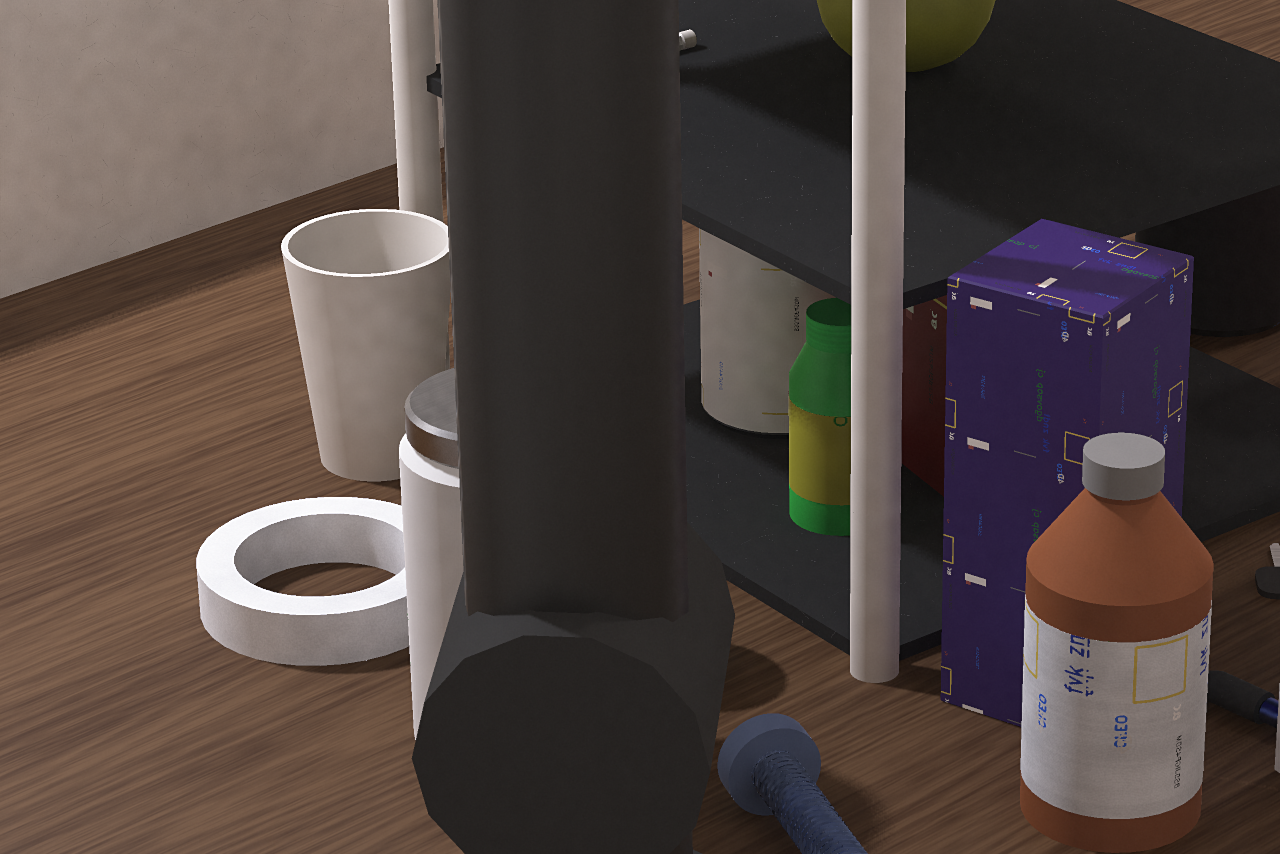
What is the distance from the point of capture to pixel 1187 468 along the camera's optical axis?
170.5cm

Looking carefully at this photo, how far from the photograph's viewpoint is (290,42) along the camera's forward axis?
199.9cm

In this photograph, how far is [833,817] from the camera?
1407 mm

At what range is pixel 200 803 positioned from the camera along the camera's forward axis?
1.48 meters

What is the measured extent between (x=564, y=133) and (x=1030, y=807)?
408 millimetres

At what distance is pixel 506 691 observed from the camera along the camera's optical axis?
1.23 m

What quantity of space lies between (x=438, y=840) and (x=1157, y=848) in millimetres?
273

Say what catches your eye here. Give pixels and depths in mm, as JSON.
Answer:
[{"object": "plug", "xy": [1242, 698], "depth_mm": 1512}, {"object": "box", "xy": [1029, 414], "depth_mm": 1454}]

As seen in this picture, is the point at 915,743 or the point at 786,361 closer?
the point at 915,743

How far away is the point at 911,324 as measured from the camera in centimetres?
167.6

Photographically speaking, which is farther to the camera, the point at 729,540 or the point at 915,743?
the point at 729,540

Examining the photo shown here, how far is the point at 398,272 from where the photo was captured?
5.487ft

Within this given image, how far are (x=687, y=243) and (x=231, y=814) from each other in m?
0.58

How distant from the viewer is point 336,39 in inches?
79.53

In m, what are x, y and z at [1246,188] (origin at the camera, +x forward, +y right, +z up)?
(1.594, 0.255, 0.100)

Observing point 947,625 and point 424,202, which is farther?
point 424,202

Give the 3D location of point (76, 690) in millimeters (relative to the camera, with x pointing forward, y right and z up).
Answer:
(1559, -232, -108)

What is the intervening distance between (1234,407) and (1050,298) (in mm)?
352
